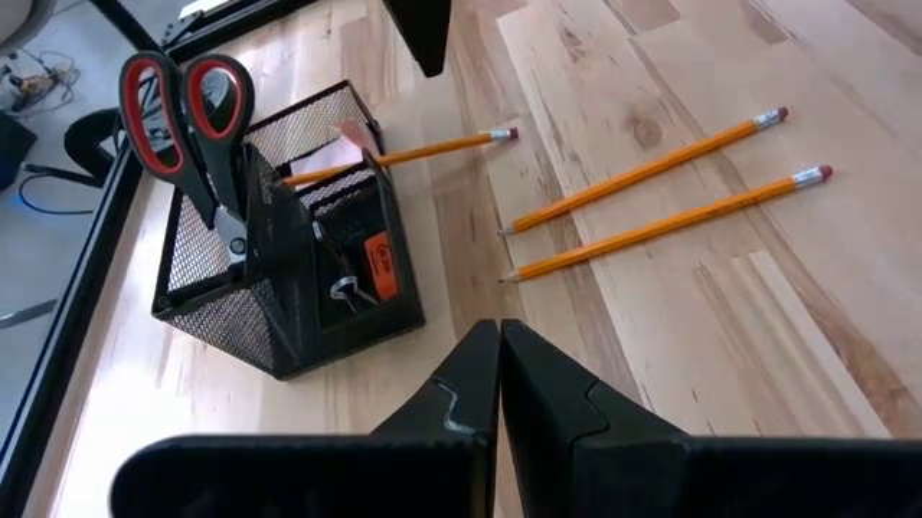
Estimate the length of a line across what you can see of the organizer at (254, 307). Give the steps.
Real size ≈ 13.2 cm
Edges: (241, 157), (322, 363)
Apparent size = sqrt((322 - 241)^2 + (363 - 157)^2) = 221 px
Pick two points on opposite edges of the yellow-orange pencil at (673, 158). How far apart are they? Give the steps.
Real size ≈ 18.9 cm
Edges: (499, 232), (786, 111)
Apparent size = sqrt((786 - 499)^2 + (232 - 111)^2) = 311 px
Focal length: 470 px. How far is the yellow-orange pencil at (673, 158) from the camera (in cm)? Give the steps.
Depth = focal length * real size / apparent size = 470 * 18.9 / 311 = 28.6 cm
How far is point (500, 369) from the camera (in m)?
0.083
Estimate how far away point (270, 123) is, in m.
0.383
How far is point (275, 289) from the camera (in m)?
0.250
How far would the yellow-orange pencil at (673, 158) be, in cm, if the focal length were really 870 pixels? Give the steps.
Depth = focal length * real size / apparent size = 870 * 18.9 / 311 = 52.9 cm
